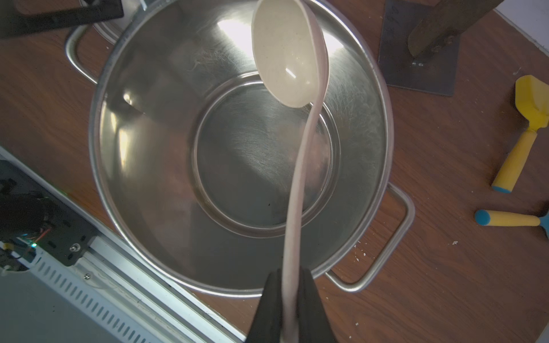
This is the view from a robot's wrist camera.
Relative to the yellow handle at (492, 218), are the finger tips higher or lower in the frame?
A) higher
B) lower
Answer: B
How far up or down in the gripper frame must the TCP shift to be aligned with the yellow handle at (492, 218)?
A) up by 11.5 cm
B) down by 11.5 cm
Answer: B
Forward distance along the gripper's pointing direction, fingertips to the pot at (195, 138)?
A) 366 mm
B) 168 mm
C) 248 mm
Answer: C
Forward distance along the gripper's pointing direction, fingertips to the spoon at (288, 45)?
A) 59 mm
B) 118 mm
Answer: B
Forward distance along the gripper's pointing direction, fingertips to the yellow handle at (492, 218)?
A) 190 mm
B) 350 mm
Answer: A
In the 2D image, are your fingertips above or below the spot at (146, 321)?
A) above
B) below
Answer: A
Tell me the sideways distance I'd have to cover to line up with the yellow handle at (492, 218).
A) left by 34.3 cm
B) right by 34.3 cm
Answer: B
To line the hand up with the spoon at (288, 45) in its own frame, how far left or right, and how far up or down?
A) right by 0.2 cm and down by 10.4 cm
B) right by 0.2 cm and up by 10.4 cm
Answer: B
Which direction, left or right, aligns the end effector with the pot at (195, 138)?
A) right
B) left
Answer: B
